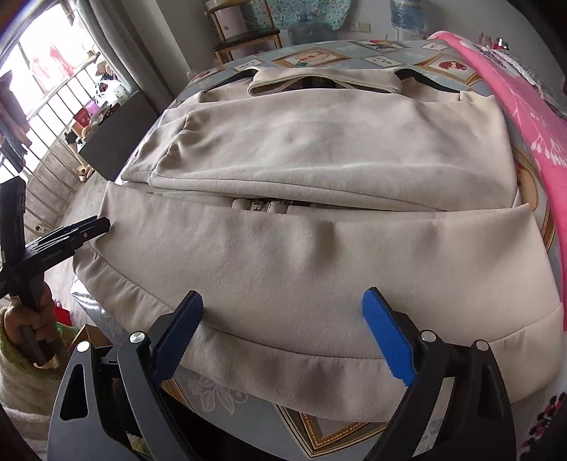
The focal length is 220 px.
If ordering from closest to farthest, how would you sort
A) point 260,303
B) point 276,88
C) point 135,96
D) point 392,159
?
point 260,303, point 392,159, point 276,88, point 135,96

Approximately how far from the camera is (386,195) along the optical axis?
12.9 cm

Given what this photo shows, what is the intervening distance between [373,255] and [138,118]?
5.103 feet

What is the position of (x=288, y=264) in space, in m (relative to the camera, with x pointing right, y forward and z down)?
(0.005, 0.133, 0.018)

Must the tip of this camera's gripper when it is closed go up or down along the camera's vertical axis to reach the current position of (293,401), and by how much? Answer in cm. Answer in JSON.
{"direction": "down", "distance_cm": 4.9}

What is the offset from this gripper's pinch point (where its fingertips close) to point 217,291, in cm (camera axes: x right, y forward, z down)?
(-4.2, 0.5, 0.0)

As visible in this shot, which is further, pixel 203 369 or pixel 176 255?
pixel 176 255

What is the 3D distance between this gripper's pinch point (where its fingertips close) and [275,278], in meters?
0.011

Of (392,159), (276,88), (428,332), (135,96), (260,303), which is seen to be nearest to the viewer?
(428,332)

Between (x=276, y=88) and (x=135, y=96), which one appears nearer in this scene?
(x=276, y=88)

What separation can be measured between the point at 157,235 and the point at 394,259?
7.28 inches

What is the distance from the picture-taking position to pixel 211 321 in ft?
0.400

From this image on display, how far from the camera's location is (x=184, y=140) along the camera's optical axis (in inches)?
8.76

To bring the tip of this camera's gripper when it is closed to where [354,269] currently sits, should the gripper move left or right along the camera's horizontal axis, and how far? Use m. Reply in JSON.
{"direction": "right", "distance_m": 0.042}

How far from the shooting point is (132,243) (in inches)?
6.82

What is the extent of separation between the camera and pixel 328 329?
0.353ft

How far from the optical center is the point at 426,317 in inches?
3.87

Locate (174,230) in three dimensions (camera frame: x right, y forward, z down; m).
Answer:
(-0.091, 0.169, -0.004)

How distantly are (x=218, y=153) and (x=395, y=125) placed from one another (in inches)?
7.11

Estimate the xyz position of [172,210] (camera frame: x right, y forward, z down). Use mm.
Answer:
(-97, 177, -22)

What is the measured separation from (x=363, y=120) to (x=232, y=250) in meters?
0.171

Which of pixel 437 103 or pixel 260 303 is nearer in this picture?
pixel 260 303

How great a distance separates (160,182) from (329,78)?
0.227m

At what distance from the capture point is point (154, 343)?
6.6 centimetres

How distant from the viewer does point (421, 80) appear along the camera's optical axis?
0.657 feet

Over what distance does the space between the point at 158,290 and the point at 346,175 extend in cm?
15.9

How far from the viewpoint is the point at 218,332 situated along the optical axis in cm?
11.7
